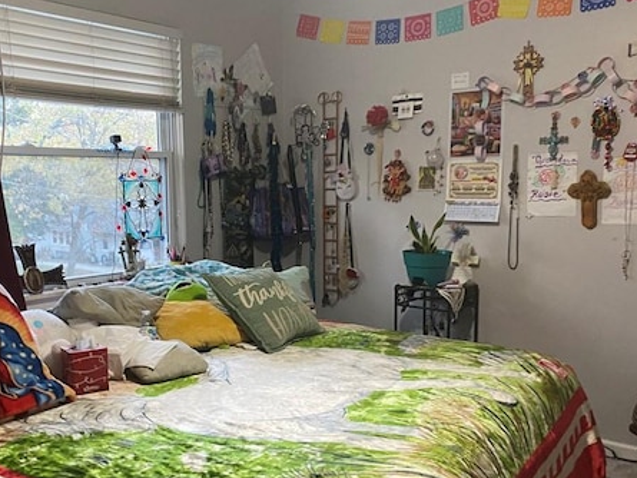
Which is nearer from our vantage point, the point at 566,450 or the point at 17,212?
the point at 566,450

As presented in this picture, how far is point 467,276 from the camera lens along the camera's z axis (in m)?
3.54

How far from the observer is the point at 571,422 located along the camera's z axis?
232 centimetres

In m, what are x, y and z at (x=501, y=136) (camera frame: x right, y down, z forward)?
(0.90, -0.50, 3.44)

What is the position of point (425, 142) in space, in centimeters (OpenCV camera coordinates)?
(56, -51, 366)

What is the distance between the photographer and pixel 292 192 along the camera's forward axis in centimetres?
402

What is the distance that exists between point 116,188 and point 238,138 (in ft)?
2.72

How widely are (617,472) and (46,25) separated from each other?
316 cm

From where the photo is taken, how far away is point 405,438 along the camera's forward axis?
5.48ft

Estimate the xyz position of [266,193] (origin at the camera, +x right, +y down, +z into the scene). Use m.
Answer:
(-0.30, -0.26, 3.93)

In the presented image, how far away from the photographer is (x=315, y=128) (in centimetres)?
404

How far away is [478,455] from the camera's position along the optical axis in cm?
170

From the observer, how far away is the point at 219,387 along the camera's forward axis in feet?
6.90

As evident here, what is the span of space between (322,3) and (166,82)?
1115 millimetres

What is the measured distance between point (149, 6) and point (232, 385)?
6.88 feet

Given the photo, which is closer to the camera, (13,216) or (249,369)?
(249,369)

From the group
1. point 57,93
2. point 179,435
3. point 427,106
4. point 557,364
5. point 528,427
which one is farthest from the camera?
point 427,106

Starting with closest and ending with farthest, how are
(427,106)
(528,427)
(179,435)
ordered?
1. (179,435)
2. (528,427)
3. (427,106)

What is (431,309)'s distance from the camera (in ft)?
11.6

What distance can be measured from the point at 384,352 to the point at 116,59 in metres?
1.88

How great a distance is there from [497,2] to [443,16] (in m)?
0.28

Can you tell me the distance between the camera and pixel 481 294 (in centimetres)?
358

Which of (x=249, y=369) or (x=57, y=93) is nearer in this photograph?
(x=249, y=369)
